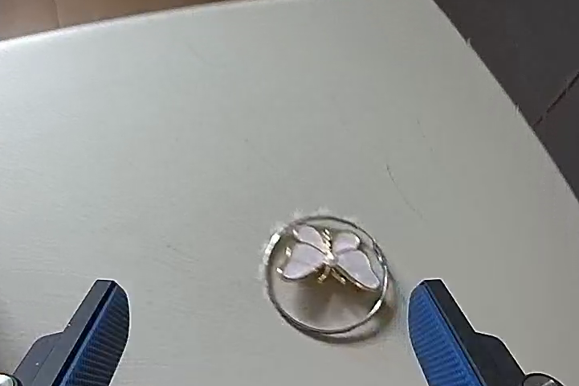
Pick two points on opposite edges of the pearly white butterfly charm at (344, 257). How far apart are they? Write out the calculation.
Real span ≈ 3.6 cm
Edge pixels: (289, 250), (374, 262)
Span in pixels = √((374 - 289)² + (262 - 250)²) = 86 px
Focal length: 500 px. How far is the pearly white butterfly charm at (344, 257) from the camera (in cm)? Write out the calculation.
Depth = focal length · real span / span in pixels = 500 · 3.6 / 86 = 20.9 cm
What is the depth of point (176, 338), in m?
0.17
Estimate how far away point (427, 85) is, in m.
0.26
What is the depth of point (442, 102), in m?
0.26
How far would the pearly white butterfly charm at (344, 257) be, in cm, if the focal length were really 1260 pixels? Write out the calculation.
Depth = focal length · real span / span in pixels = 1260 · 3.6 / 86 = 52.7 cm
